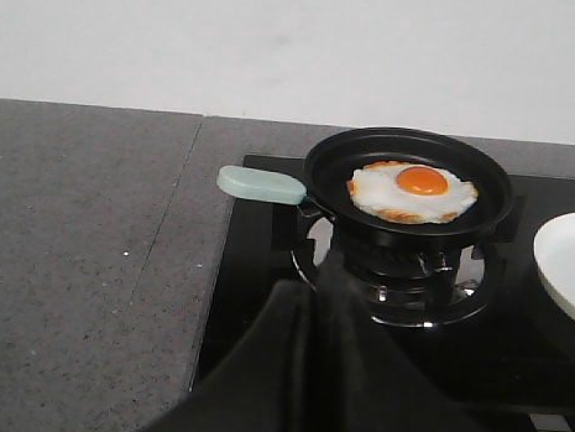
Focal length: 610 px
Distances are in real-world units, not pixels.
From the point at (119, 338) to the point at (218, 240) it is 131 millimetres.
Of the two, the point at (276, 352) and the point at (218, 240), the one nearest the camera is the point at (276, 352).
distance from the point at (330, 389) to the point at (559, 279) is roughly 472 millimetres
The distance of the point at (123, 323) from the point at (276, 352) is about 387 millimetres.
